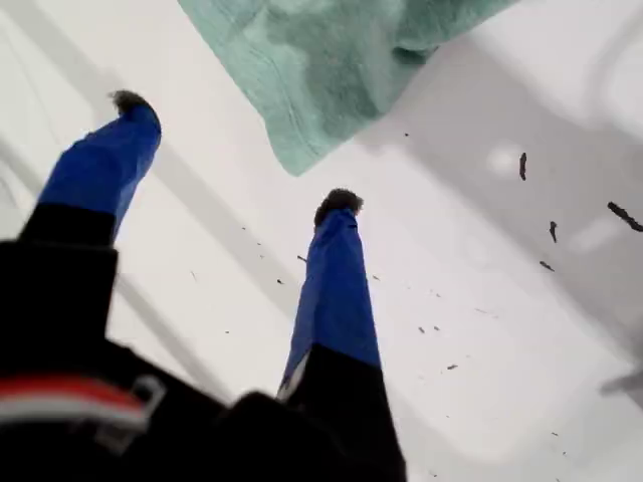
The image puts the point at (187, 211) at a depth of 0.32 m.
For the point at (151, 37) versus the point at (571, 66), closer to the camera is the point at (571, 66).
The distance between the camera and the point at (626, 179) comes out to 0.18 m.
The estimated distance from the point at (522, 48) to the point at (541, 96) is 0.02 m.
